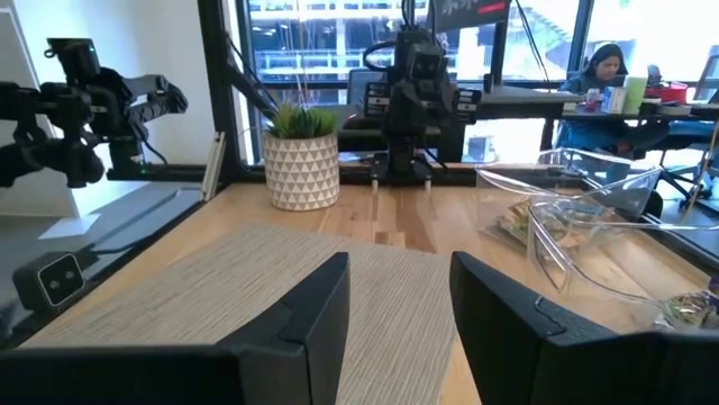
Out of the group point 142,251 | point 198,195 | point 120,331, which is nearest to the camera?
point 120,331

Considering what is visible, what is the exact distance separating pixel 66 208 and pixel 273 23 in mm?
2340

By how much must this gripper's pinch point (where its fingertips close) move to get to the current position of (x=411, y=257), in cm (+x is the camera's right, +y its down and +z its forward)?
(4.9, 5.1, 37.8)

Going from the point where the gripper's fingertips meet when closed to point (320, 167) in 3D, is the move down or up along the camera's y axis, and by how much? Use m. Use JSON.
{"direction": "up", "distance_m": 0.082}

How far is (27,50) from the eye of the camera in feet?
7.067

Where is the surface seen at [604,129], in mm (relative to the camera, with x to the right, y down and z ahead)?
(1549, -488, 2358)

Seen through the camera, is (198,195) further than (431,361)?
Yes

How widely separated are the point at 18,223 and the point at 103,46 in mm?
1382

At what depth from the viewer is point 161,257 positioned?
0.490 meters

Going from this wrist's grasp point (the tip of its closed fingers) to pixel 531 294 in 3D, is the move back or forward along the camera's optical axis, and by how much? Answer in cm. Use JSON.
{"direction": "back", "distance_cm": 3.3}

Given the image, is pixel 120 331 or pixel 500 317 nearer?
pixel 500 317

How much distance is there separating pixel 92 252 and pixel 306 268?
25.8 cm

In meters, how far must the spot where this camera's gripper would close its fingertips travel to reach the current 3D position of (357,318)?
0.281

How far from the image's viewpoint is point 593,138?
2.425m

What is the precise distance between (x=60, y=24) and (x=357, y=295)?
302.8 cm

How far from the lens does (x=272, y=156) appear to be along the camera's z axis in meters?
0.614

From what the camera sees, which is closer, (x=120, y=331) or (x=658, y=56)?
(x=120, y=331)

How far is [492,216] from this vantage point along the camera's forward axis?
22.70 inches

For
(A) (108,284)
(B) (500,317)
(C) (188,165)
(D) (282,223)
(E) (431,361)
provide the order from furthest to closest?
(C) (188,165) → (D) (282,223) → (A) (108,284) → (E) (431,361) → (B) (500,317)

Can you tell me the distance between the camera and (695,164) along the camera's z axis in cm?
303.0

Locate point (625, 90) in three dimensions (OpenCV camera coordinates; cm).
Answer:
(149.3, -66.1, 209.1)

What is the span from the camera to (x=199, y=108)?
3.193 meters

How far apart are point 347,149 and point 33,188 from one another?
2731 millimetres

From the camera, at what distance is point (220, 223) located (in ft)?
1.936

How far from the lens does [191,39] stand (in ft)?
9.776

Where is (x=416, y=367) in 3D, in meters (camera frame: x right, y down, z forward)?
(0.042, 0.140, 0.313)

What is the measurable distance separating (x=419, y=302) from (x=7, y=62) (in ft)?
9.802
